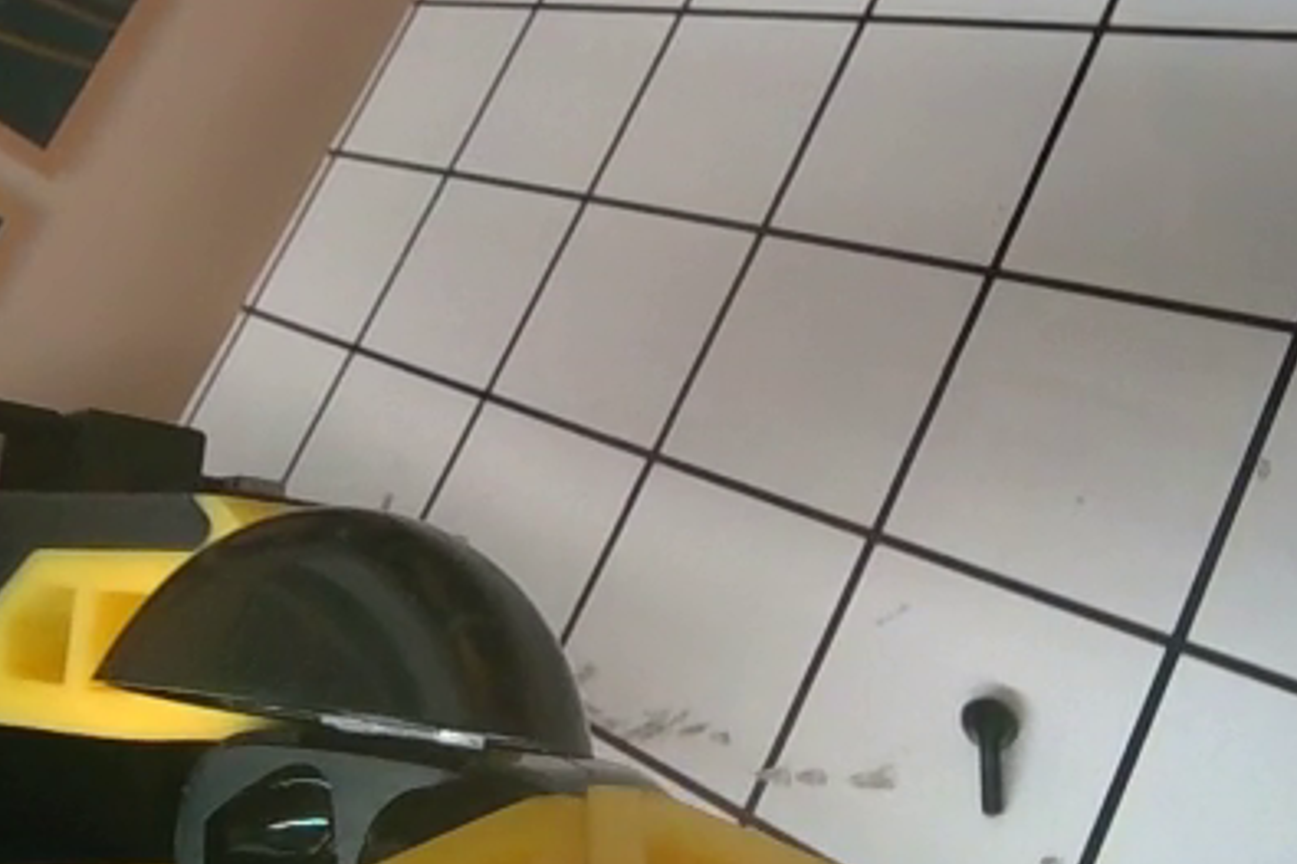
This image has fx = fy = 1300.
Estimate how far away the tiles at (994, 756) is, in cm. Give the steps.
Physical size ≈ 9.0 cm
Endpoints: (820, 680), (1097, 801)
Apparent size = √((1097 − 820)² + (801 − 680)²) = 302 px
Distance = focal length × physical size ÷ apparent size = 1300 × 9.0 ÷ 302 = 38.7 cm
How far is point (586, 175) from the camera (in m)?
0.592
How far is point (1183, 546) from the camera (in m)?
0.370
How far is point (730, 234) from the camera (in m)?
0.524
